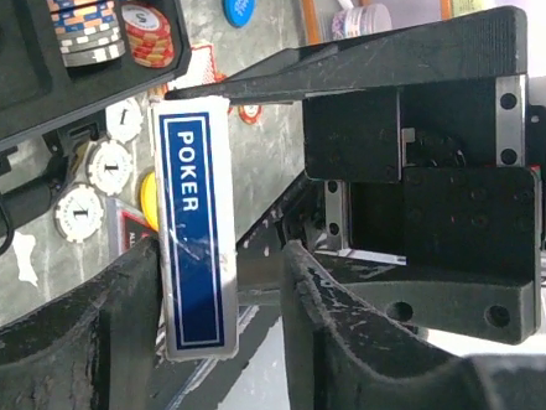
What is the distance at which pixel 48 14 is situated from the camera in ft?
0.870

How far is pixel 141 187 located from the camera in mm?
401

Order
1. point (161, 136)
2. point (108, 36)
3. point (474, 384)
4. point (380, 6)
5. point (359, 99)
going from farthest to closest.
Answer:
point (380, 6) > point (108, 36) > point (359, 99) > point (161, 136) > point (474, 384)

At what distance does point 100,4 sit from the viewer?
27.4cm

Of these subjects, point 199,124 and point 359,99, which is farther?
point 359,99

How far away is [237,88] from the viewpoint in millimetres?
183

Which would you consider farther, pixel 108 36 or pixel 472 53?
pixel 108 36

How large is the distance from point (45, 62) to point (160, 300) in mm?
191

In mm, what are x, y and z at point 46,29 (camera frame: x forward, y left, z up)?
(265, 117, 91)

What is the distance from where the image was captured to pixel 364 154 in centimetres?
22.6

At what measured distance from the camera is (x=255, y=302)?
0.635 ft

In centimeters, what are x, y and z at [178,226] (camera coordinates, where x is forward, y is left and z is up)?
(12.9, 2.3, -0.5)

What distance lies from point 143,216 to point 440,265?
9.87 inches

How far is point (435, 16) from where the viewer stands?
2.417 ft

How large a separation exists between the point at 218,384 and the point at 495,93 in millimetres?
397

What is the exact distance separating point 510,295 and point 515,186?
0.123 ft

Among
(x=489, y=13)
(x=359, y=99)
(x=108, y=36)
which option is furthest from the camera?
(x=108, y=36)

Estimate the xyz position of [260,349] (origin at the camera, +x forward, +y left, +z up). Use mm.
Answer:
(569, 14, -152)

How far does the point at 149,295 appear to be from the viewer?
11.6 centimetres

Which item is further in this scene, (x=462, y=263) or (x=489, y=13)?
(x=462, y=263)

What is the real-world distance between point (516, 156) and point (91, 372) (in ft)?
0.556

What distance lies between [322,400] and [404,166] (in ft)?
0.530

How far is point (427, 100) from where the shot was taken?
8.52 inches
